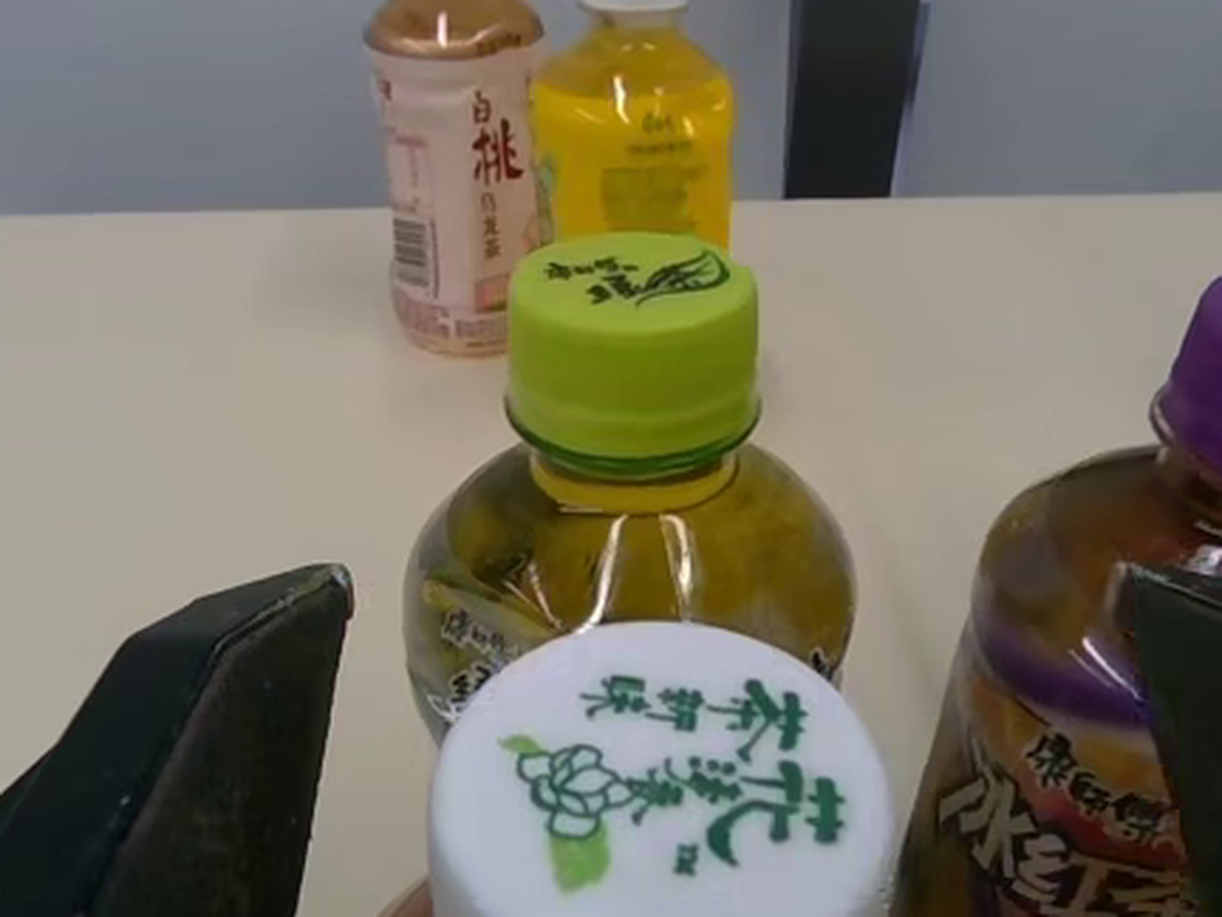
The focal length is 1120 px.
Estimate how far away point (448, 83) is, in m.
0.364
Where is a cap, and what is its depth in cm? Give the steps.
Pixel: (666, 810)
Opposite edges: (432, 862), (885, 904)
Apparent size = √((885 − 432)² + (904 − 862)²) = 455 px
Physical size ≈ 2.6 cm
Depth = focal length × physical size / apparent size = 1120 × 2.6 / 455 = 6.4 cm
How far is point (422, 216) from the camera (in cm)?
38.9
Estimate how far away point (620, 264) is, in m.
0.127
